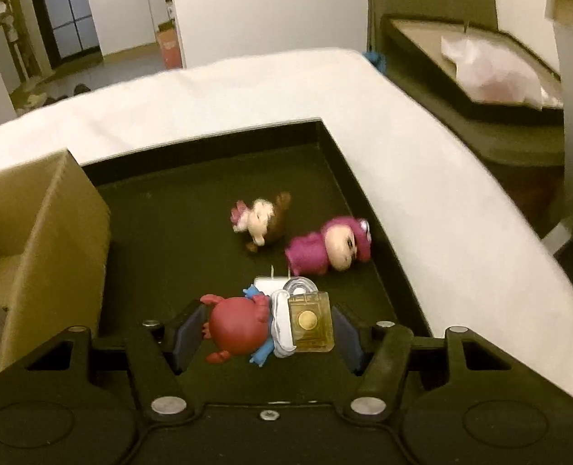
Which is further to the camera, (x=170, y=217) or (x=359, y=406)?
(x=170, y=217)

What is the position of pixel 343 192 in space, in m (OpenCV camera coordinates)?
(0.051, -0.035, 0.297)

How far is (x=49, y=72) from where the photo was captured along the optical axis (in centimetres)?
223.8

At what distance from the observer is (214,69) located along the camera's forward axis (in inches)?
22.27

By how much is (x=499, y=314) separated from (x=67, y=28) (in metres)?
3.402

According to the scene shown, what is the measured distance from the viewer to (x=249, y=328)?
0.392ft

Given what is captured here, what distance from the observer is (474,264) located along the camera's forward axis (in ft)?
0.792

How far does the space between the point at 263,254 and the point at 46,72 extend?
10.648 ft

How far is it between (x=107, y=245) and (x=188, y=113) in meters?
0.277

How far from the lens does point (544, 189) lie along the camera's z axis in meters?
0.494

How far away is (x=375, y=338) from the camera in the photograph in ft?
0.305

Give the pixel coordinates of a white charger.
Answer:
[270,283]

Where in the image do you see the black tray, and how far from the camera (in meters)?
(168, 236), 0.275 meters

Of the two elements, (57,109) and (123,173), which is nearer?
(123,173)

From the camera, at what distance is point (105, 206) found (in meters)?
0.241

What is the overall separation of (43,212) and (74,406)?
0.526 ft

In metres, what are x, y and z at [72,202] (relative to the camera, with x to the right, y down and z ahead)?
(-0.143, -0.020, 0.195)

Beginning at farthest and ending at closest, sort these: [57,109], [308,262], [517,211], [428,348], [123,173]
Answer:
[57,109] > [123,173] > [517,211] > [308,262] > [428,348]

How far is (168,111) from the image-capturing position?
0.459 m
